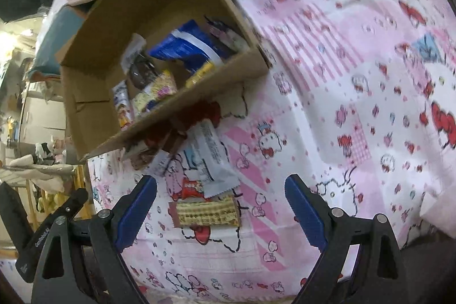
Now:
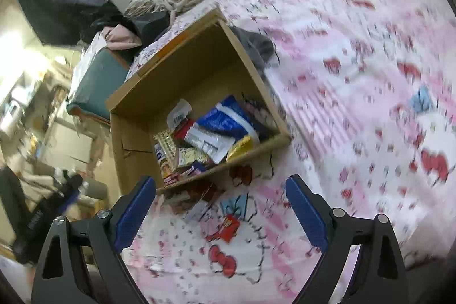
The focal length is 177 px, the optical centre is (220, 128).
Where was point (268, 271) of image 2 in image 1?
[248, 237]
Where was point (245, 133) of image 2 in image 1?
[206, 58]
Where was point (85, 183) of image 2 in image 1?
[64, 151]
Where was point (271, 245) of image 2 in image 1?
[249, 205]
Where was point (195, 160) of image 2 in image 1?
[152, 99]
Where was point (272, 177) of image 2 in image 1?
[245, 116]
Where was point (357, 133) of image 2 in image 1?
[356, 64]
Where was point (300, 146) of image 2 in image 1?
[281, 76]
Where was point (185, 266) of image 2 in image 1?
[156, 232]
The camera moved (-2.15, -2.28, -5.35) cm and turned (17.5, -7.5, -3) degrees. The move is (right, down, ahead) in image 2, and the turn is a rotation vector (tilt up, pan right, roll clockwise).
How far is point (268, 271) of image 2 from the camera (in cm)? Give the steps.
Same point in image 1: (248, 237)
Lens distortion: too large to triangulate
Estimated depth: about 17.0 cm
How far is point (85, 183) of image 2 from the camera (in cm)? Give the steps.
Same point in image 1: (64, 151)
Lens distortion: too large to triangulate
Estimated depth: about 136.7 cm
